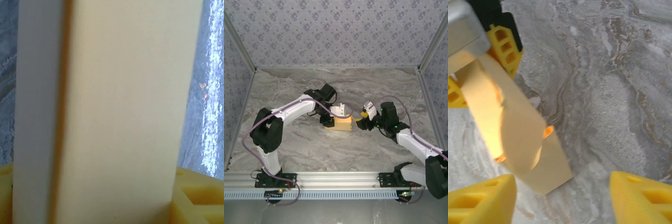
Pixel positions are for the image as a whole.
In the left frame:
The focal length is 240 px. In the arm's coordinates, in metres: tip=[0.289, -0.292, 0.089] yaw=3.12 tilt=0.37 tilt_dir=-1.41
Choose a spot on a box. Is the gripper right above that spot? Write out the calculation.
Box: pixel (130, 78)
Going straight down, the gripper lands at: (94, 125)
Error right in the picture: about 0.012 m
Error up in the picture: about 0.039 m
Picture right, in the arm's axes = (cos(yaw), sin(yaw)) = (cos(3.12), sin(3.12)) = (-1.000, 0.022)
Picture up, in the arm's axes = (-sin(yaw), cos(yaw)) = (-0.022, -1.000)
Move = error right * picture right + error up * picture up = 0.012 * (-1.000, 0.022) + 0.039 * (-0.022, -1.000) = (-0.013, -0.039) m
Target = tip + move = (0.289, -0.292) + (-0.013, -0.039) = (0.276, -0.331) m
Length of the move = sqrt((-0.013)^2 + (-0.039)^2) = 0.041 m
Lined up (within 0.02 m)? 0.041 >= 0.02, so no
